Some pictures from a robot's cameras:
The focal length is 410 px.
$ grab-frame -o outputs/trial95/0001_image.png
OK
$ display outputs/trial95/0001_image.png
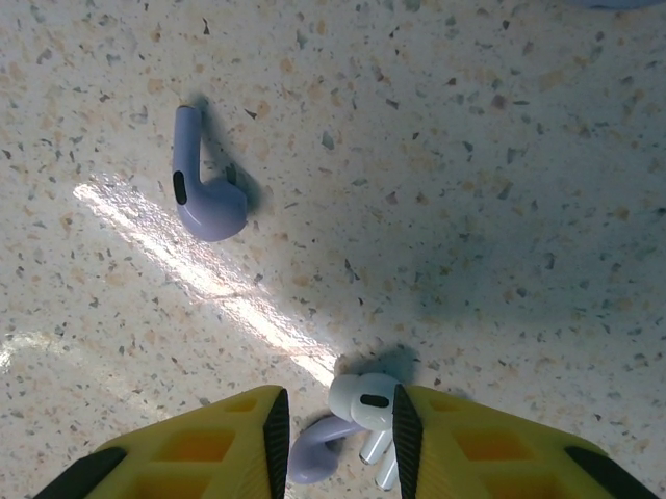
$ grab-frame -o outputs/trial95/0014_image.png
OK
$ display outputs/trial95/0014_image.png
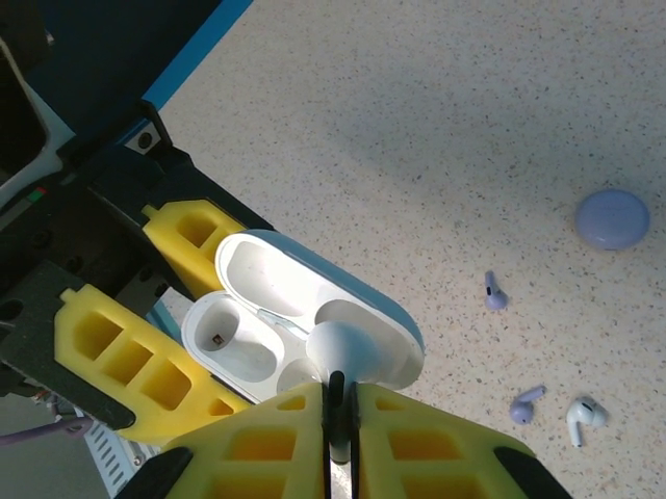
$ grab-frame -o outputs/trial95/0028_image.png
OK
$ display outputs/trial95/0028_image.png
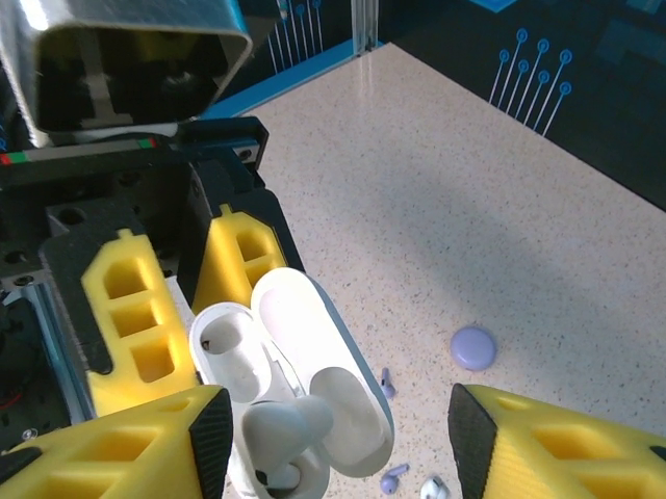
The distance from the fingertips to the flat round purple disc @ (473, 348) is 15.4 inches.
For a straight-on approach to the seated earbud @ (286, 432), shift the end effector 0.5 inches left and 0.3 inches down.
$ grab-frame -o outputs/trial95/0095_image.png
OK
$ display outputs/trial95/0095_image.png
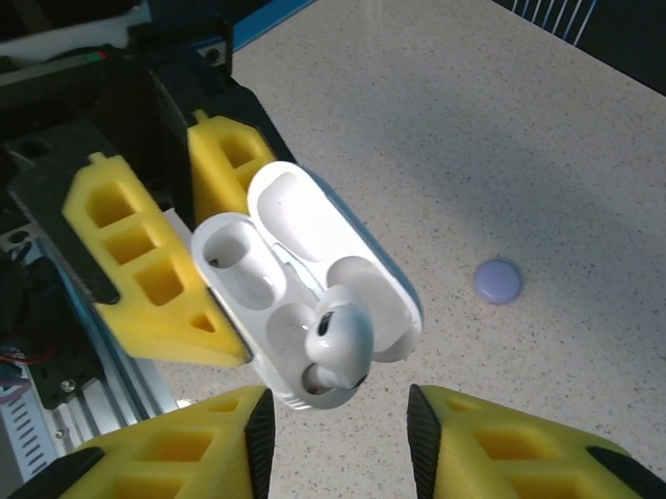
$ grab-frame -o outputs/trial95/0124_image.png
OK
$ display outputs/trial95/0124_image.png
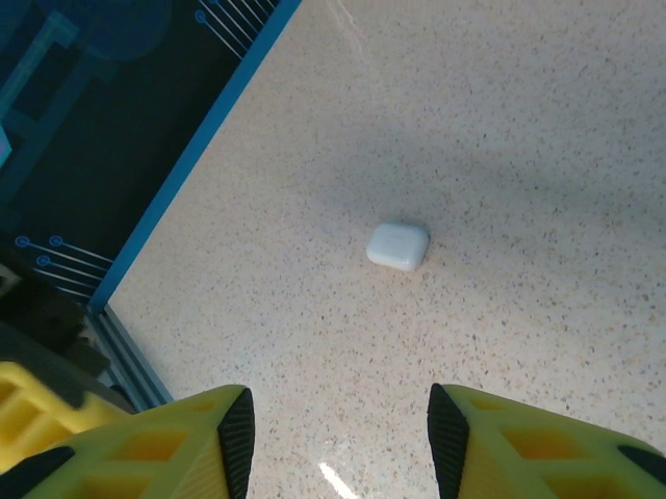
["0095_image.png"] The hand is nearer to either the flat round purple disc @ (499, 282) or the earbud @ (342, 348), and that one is the earbud.
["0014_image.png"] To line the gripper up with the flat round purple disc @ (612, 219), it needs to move 8.3 inches right.
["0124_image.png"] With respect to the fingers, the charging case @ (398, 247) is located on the right.
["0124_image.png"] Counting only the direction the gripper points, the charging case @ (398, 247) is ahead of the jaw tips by 11.2 inches.
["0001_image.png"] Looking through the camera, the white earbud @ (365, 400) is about 4.4 inches away.
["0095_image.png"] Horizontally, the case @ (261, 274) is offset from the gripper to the left.
